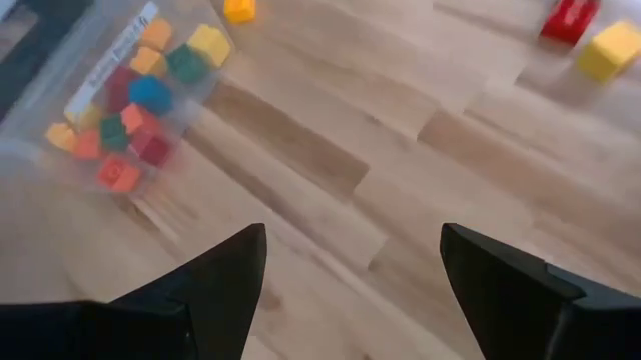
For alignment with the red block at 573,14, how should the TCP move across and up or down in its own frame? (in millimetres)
Right: 203 millimetres and up: 92 millimetres
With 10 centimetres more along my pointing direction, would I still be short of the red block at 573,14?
Yes
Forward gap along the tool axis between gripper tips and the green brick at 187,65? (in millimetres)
About 263 millimetres
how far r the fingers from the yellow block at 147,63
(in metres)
About 0.296 metres
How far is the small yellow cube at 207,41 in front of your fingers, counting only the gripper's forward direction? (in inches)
About 11.1 inches
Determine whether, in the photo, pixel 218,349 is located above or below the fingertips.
Below
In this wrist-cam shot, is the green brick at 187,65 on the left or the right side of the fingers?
Left
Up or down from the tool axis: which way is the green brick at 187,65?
Up
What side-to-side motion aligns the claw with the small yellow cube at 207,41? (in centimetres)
Left: 13.9 centimetres
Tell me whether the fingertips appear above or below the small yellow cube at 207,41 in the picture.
Below
